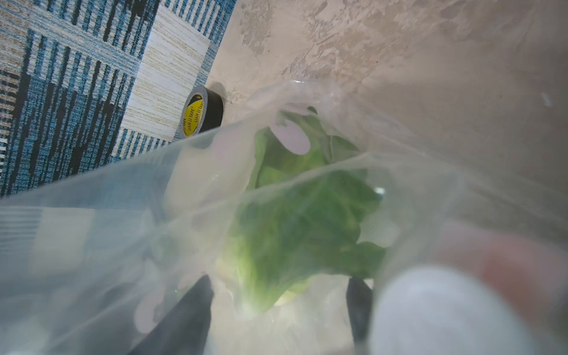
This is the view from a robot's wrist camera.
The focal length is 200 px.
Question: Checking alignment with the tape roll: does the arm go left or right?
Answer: Left

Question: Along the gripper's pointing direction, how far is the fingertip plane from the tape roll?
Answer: 0.347 m

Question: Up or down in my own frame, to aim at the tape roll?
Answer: Up

